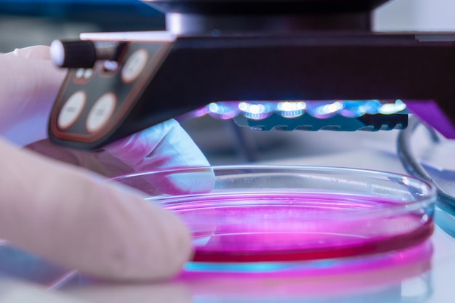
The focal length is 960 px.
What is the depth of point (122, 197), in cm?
22.8
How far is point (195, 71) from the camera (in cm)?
24.9
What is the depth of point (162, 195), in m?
0.312
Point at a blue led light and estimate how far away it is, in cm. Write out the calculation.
Pixel: (300, 108)
Edges: (192, 112), (405, 107)
Apparent size = √((405 − 192)² + (112 − 107)²) = 213 px
Physical size ≈ 5.9 cm
Distance = focal length × physical size / apparent size = 960 × 5.9 / 213 = 26.6 cm
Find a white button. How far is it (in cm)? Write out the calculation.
Pixel: (101, 112)
Edges: (89, 131), (113, 94)
Apparent size = √((113 − 89)² + (131 − 94)²) = 44 px
Physical size ≈ 1.2 cm
Distance = focal length × physical size / apparent size = 960 × 1.2 / 44 = 26.2 cm
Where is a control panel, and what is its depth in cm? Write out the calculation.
Pixel: (99, 86)
Edges: (50, 135), (147, 42)
Apparent size = √((147 − 50)² + (135 − 42)²) = 134 px
Physical size ≈ 3.6 cm
Distance = focal length × physical size / apparent size = 960 × 3.6 / 134 = 25.8 cm
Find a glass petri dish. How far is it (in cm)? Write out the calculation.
Pixel: (292, 211)
Edges: (113, 179), (432, 218)
Apparent size = √((432 − 113)² + (218 − 179)²) = 321 px
Physical size ≈ 9.9 cm
Distance = focal length × physical size / apparent size = 960 × 9.9 / 321 = 29.6 cm
